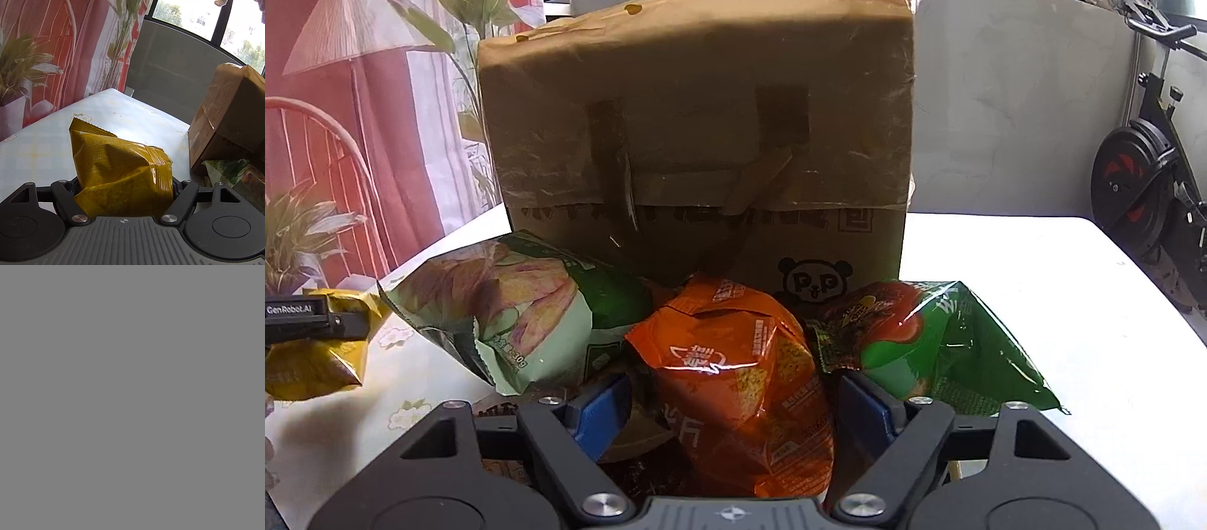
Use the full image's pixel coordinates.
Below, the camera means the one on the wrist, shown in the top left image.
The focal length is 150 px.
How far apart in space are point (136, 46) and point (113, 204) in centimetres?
148.7

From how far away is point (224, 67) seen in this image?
0.28 metres

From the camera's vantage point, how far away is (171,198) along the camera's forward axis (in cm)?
9.8

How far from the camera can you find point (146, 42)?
1255mm

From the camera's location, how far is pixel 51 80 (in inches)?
11.90

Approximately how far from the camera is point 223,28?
1.12 m

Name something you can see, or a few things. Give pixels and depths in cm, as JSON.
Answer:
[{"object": "crinkled mustard-yellow foil snack bag", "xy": [119, 163], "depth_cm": 11.1}]

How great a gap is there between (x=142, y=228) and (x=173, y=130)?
0.40 metres

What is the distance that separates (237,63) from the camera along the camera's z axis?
3.811 feet

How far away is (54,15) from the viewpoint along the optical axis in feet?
0.66

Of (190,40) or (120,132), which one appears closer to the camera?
(120,132)

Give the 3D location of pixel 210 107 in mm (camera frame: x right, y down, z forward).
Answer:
(175, -56, 308)

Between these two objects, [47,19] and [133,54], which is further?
[133,54]

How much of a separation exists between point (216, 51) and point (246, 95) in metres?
1.36

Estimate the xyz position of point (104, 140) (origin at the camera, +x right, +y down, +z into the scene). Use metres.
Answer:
(-0.022, 0.006, 0.121)

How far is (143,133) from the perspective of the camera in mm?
360

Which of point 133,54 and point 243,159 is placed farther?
point 133,54

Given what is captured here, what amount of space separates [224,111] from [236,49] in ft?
5.40
